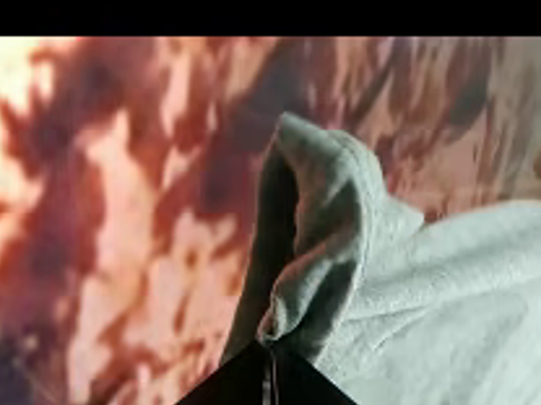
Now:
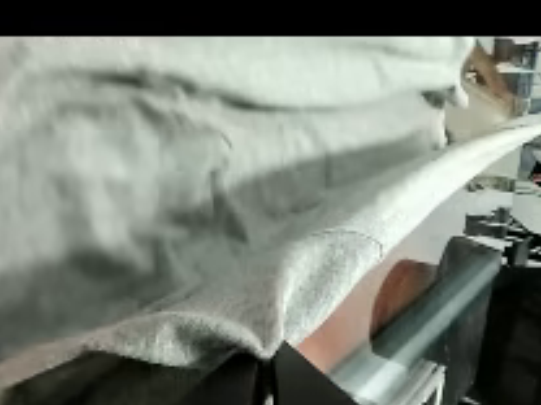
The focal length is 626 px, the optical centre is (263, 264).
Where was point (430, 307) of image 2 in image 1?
out of view
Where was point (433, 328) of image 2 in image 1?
out of view
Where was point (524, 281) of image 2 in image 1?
out of view
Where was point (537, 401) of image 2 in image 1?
out of view
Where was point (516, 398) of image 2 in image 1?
out of view
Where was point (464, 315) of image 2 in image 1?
out of view
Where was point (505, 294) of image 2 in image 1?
out of view
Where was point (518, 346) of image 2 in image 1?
out of view
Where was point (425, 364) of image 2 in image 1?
out of view
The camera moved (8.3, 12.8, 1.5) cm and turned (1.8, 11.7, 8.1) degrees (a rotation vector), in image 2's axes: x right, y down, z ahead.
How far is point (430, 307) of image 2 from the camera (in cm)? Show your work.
Match in image 1: out of view, so can't triangulate
Depth by eye ≈ 86.8 cm
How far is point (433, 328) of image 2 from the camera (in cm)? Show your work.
Match in image 1: out of view, so can't triangulate
Depth by eye ≈ 88.1 cm
